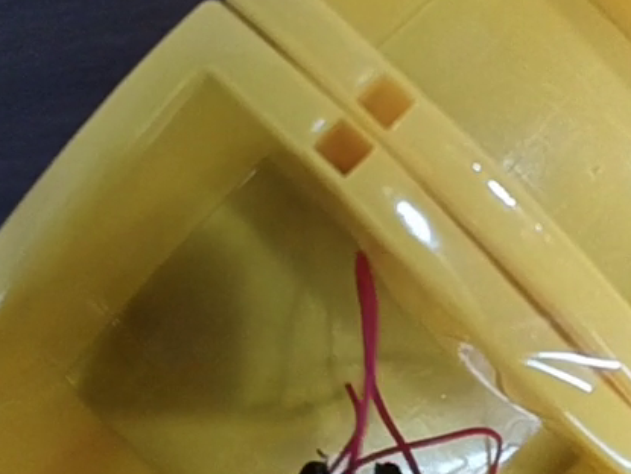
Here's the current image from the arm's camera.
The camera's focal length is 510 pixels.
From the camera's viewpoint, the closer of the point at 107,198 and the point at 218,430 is the point at 107,198.
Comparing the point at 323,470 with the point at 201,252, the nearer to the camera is the point at 323,470.
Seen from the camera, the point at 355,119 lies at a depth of 8 cm.
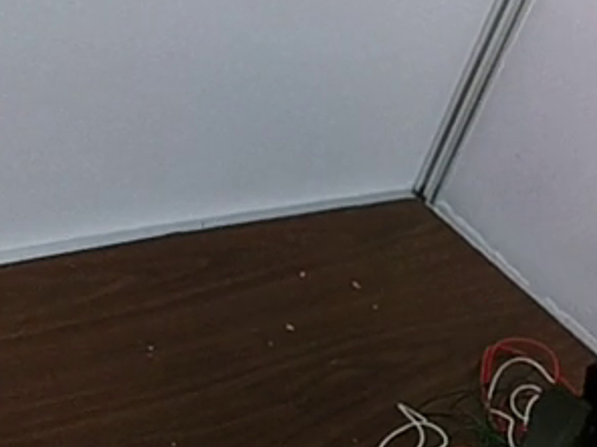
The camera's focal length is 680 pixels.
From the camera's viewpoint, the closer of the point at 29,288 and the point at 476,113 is the point at 29,288.
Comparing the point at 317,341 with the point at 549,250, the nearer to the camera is the point at 317,341.
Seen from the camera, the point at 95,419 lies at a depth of 49 cm.
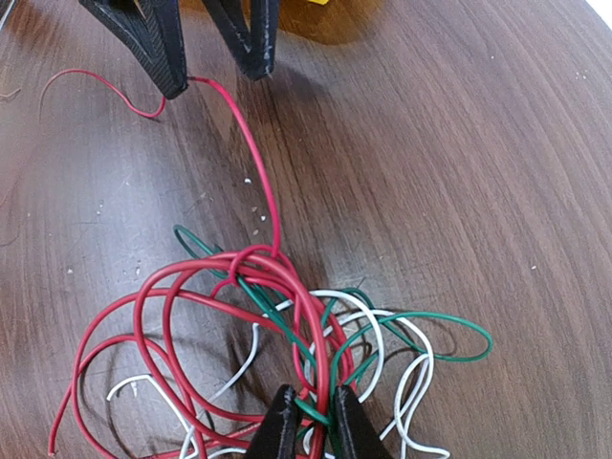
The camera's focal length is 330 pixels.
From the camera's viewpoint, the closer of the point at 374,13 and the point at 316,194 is the point at 316,194.
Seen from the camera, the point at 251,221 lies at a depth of 16 cm.
